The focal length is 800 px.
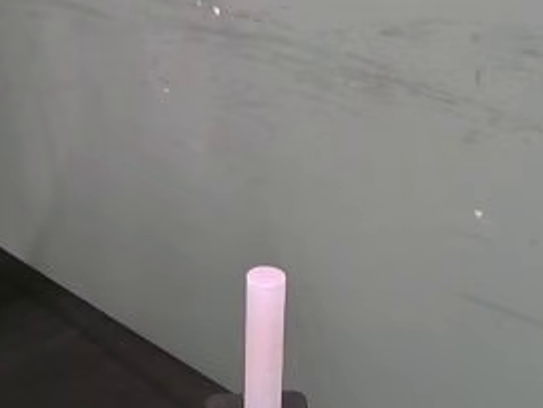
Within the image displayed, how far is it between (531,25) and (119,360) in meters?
0.42

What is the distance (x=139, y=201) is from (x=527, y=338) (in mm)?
532

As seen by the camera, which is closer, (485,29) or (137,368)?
(137,368)

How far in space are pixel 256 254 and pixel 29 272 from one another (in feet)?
0.99

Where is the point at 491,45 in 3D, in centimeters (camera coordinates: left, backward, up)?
(-18.5, -67.3, 13.5)

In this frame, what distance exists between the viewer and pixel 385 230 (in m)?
0.81

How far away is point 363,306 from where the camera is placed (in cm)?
87.2

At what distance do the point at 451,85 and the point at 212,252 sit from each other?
410 mm

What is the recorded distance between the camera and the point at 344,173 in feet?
2.70

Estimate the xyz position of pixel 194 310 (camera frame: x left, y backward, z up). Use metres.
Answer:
(0.105, -1.073, -0.141)

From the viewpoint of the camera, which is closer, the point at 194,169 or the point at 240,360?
the point at 194,169

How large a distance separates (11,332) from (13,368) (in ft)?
0.15

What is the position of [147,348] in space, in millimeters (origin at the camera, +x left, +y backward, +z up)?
(100, -642, -115)

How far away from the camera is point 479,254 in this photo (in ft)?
2.47

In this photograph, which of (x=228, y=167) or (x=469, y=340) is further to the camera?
(x=228, y=167)

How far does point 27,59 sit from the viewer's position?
3.706 feet

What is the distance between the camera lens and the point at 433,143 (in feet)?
2.44

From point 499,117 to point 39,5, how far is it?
67.1cm

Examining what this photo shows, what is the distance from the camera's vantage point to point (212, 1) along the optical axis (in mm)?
854

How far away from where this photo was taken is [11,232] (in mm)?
1344

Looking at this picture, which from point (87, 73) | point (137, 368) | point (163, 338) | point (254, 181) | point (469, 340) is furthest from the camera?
point (163, 338)

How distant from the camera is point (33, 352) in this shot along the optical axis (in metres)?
0.63

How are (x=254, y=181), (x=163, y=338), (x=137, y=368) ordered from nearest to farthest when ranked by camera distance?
(x=137, y=368), (x=254, y=181), (x=163, y=338)
